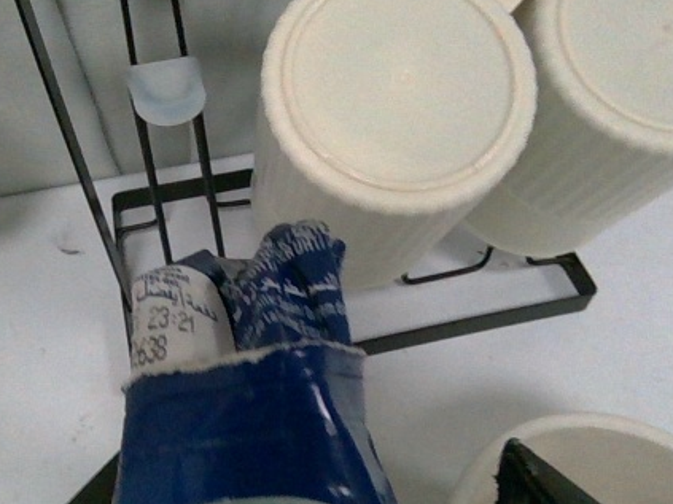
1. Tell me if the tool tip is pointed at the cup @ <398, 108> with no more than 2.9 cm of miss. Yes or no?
No.
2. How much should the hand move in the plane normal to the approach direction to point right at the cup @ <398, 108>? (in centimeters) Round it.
3 cm right and 3 cm up.
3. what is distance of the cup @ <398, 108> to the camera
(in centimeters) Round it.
17 cm.
